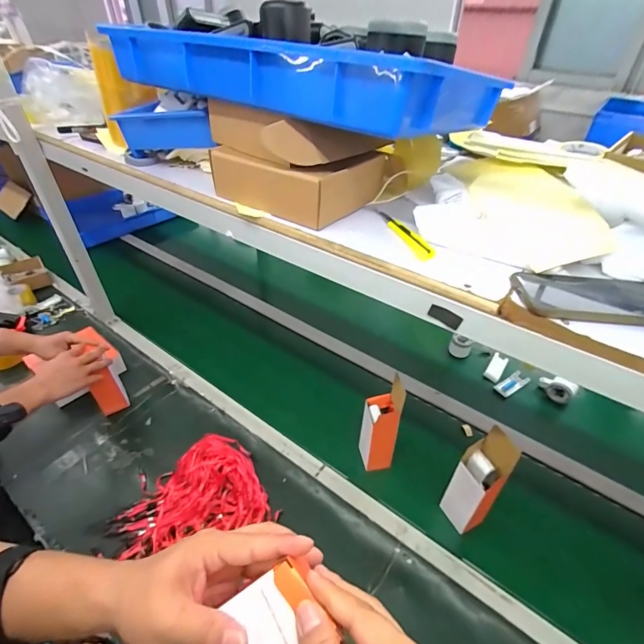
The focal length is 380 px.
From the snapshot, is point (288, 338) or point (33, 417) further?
point (288, 338)

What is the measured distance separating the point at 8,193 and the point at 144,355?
1347 millimetres

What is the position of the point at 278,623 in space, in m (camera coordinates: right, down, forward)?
(-0.030, 0.209, 0.262)

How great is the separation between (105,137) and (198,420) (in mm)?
667

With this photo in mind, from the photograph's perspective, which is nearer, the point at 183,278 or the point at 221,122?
the point at 221,122

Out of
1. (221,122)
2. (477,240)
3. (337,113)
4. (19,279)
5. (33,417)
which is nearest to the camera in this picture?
(337,113)

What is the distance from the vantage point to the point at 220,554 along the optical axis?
29.1 cm

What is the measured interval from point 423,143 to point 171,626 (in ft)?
2.300

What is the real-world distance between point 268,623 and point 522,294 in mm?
371

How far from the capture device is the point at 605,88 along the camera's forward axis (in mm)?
1953

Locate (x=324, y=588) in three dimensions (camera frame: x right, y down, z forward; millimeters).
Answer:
(2, 187, 265)

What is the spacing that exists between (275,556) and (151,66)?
26.27 inches

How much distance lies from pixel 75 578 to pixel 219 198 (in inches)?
19.79

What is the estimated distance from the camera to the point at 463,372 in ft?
3.561

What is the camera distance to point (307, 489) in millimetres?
780

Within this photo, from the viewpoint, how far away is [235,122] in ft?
1.777

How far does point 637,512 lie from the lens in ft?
2.432

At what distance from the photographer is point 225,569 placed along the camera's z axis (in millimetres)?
326

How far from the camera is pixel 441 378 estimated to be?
111.6cm

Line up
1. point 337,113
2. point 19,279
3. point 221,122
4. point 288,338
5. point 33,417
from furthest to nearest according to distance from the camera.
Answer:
point 19,279 → point 288,338 → point 33,417 → point 221,122 → point 337,113

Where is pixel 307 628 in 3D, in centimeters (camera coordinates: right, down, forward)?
(-1.0, 20.2, 24.9)

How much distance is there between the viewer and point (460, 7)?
2.195 m

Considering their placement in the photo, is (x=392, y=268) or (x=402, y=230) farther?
(x=402, y=230)
